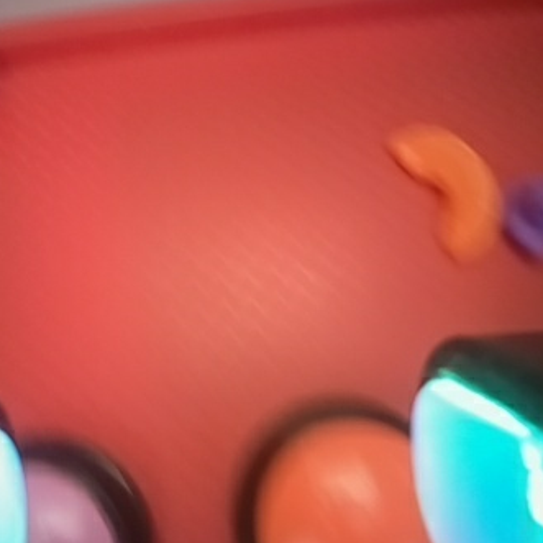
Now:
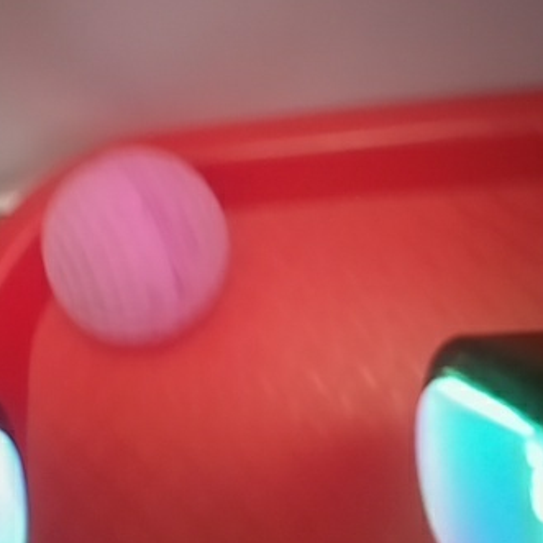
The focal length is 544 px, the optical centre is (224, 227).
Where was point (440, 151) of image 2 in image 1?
[115, 32]
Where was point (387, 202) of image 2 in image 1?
[92, 62]
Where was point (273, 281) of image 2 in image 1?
[29, 104]
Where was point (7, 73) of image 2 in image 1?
out of view
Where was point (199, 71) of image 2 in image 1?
out of view
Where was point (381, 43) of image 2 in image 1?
out of view
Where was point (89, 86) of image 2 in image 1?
out of view
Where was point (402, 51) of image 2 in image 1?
out of view
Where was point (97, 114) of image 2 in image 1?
out of view
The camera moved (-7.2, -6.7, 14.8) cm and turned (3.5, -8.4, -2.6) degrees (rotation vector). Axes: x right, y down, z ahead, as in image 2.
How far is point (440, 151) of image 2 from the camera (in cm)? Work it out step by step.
Match in image 1: (115, 32)
Lens distortion: small
Without the rotation = (115, 32) rotated by (-3.5, 8.4, 2.6) degrees = (205, 69)
Parallax in x = 205 - 440 = -235 px
Pixels from centre = 205 - 224 = -19 px
Depth = (focal length * move right - pixels from centre * move ahead) / parallax = (544 * (-7.2) - (-19) * 14.8) / (-235) = (-3916.8 - (-281.2)) / (-235) = -3635.6 / (-235) = 15.5 cm
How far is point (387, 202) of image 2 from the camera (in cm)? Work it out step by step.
Match in image 1: (92, 62)
Lens distortion: small
Without the rotation = (92, 62) rotated by (-3.5, 8.4, 2.6) degrees = (182, 97)
Parallax in x = 182 - 387 = -205 px
Pixels from centre = 182 - 224 = -42 px
Depth = (focal length * move right - pixels from centre * move ahead) / parallax = (544 * (-7.2) - (-42) * 14.8) / (-205) = (-3916.8 - (-621.6)) / (-205) = -3295.2 / (-205) = 16.1 cm
